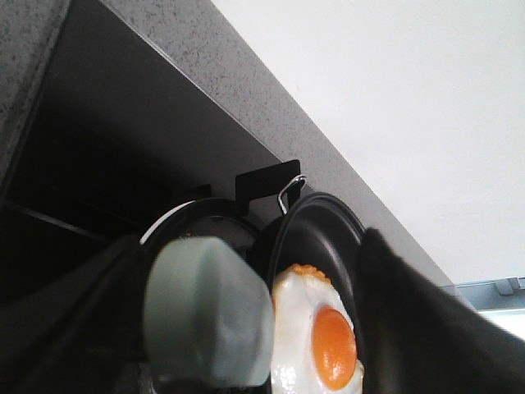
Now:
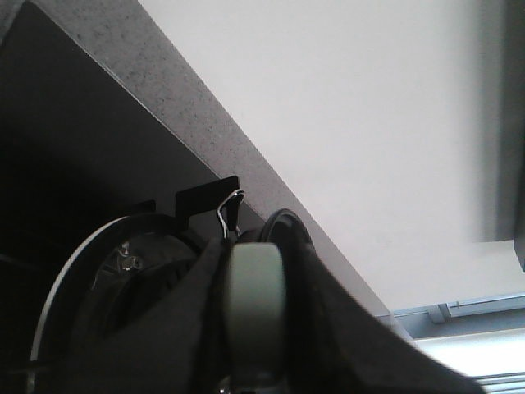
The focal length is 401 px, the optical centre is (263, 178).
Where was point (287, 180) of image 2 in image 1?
[345, 154]
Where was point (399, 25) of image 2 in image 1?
out of view
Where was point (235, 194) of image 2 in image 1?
[297, 179]
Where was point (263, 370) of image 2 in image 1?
moved
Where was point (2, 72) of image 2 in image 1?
[61, 63]
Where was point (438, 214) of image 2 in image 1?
[513, 185]
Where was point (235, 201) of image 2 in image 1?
[296, 187]
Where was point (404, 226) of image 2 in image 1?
[473, 199]
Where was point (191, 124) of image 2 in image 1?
[246, 101]
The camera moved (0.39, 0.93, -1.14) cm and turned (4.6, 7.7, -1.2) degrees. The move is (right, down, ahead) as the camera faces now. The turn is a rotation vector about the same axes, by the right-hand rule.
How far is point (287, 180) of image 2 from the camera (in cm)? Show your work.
In image 1: (345, 154)
Lens distortion: small
With the camera's turn undone = (345, 154) rotated by (-4.6, -7.7, 1.2) degrees = (290, 188)
Shift in y = 188 − 180 = 8 px, too small to triangulate
Depth ≈ 58.1 cm
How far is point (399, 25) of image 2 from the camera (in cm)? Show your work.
In image 1: out of view, so can't triangulate
Depth ≈ 36.1 cm
